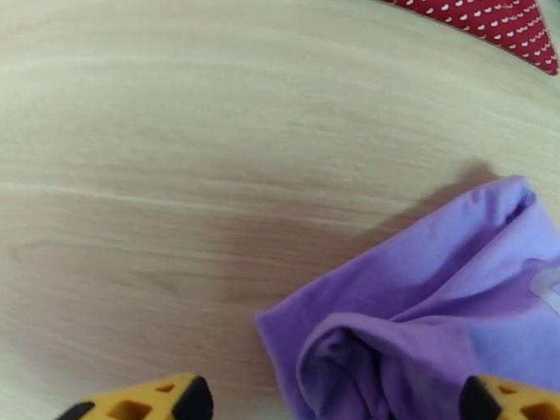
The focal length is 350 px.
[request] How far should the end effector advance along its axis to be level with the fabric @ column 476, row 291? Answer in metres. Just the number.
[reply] 0.069
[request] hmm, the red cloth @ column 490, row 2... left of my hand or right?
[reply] right
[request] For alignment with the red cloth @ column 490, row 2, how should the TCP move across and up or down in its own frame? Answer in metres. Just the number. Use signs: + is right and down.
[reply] (0.122, -0.145)
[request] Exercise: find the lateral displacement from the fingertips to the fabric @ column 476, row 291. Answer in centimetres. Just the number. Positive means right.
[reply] 7.0
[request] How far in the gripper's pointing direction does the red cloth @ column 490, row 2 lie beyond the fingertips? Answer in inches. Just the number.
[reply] 8.0
